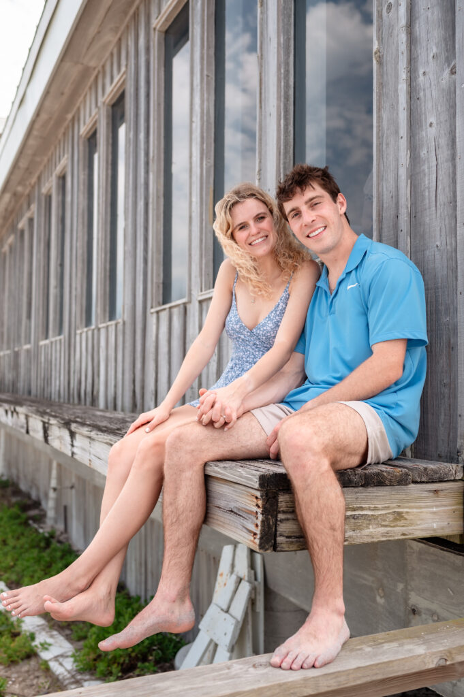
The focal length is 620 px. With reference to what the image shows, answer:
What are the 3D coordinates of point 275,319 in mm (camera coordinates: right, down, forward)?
(175, -116, 2488)

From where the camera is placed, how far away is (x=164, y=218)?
4641 millimetres

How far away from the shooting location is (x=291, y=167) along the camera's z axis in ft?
10.1

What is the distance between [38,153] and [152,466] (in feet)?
24.0

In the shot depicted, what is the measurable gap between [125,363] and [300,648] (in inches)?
147

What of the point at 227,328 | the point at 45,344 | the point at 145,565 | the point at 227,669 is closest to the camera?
the point at 227,669

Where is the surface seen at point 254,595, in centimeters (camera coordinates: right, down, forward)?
(12, 134, 337)

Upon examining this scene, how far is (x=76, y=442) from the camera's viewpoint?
366cm

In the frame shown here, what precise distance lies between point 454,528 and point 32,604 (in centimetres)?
136

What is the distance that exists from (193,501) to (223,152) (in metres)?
2.58

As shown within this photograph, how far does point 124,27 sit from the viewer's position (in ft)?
17.3

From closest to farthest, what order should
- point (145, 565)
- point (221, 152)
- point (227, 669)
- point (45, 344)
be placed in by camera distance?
point (227, 669) < point (221, 152) < point (145, 565) < point (45, 344)

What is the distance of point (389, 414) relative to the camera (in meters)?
1.92

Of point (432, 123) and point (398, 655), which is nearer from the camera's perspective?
point (398, 655)

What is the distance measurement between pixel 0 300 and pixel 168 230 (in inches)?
327

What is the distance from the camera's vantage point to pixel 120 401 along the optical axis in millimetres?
5129

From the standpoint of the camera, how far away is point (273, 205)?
2.57m

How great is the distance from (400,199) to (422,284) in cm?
42

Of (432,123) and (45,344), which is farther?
(45,344)

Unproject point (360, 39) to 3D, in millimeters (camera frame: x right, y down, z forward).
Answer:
(538, -1301, 2609)

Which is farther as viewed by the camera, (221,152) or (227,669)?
(221,152)

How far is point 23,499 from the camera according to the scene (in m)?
9.32

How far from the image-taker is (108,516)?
206 centimetres
